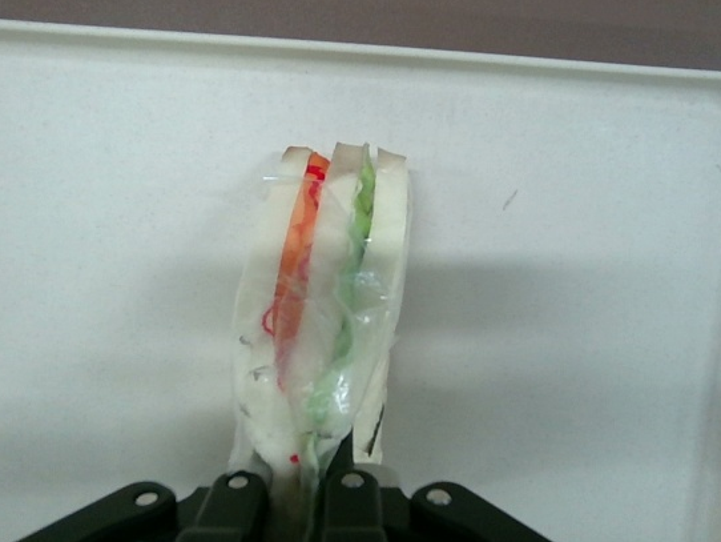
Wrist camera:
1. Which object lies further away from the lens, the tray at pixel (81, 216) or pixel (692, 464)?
pixel (692, 464)
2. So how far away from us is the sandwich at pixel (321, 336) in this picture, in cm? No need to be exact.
approx. 14 cm
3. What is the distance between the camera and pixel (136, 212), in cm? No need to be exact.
approx. 21 cm
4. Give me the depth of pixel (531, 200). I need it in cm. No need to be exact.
approx. 22 cm
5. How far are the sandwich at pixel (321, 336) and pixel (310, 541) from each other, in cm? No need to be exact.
approx. 5 cm
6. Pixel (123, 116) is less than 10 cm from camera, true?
no
